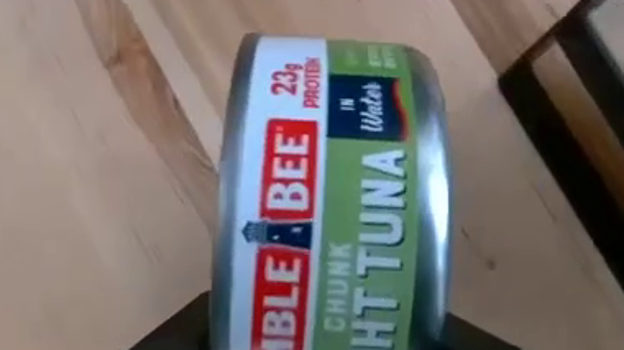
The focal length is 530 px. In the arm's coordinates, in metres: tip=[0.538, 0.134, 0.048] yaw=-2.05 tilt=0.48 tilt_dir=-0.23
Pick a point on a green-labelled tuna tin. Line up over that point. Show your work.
Green-labelled tuna tin: at (334, 245)
Where the gripper would land: (312, 312)
Error right in the image ≈ 0.004 m
Error up in the image ≈ 0.012 m
Image right, in the arm's axes = (cos(yaw), sin(yaw)) = (cos(-2.05), sin(-2.05)) = (-0.461, -0.887)
Image up, in the arm's axes = (-sin(yaw), cos(yaw)) = (0.887, -0.461)
Move = error right × image right + error up × image up = 0.004 × (-0.461, -0.887) + 0.012 × (0.887, -0.461) = (0.009, -0.009) m
New position = tip + move = (0.538, 0.134) + (0.009, -0.009) = (0.547, 0.125) m
Length of the move = √(0.009² + (-0.009)²) = 0.013 m
Already lined up (within 0.02 m)? 0.013 < 0.02, so yes
